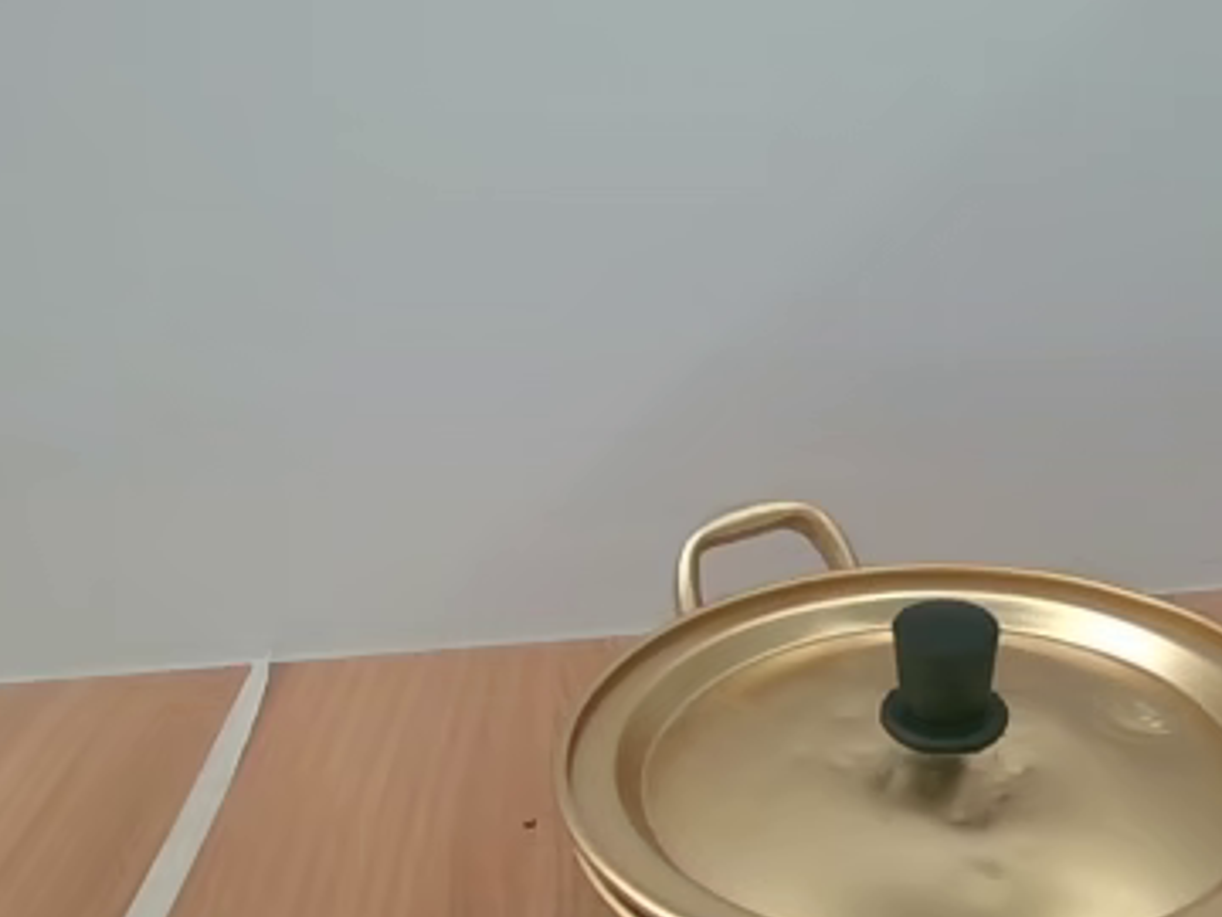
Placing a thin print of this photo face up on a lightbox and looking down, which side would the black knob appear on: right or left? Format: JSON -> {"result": "right"}
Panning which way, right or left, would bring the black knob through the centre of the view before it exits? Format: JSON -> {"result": "right"}
